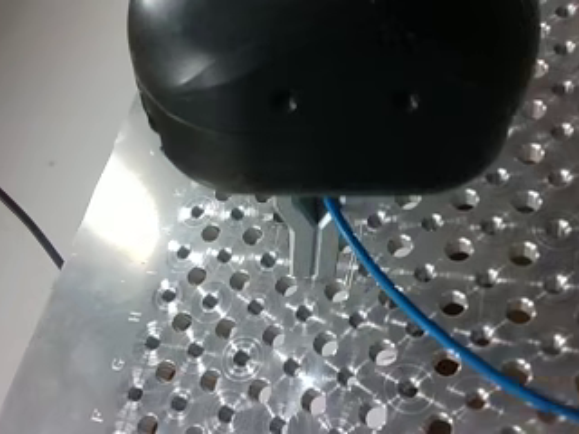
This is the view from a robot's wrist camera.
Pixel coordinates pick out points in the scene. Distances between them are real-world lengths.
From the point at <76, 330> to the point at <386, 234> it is 137 mm.
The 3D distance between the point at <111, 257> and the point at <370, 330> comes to 123 mm.
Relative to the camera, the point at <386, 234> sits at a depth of 206 mm.
